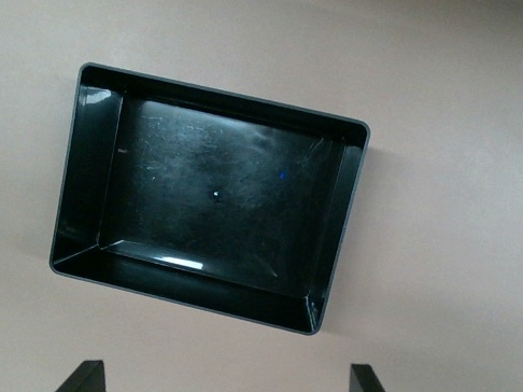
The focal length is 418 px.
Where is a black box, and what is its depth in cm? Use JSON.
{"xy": [84, 178], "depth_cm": 50.0}
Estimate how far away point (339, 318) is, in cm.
56.1
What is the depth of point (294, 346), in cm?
57.0
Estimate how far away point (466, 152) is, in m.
0.52
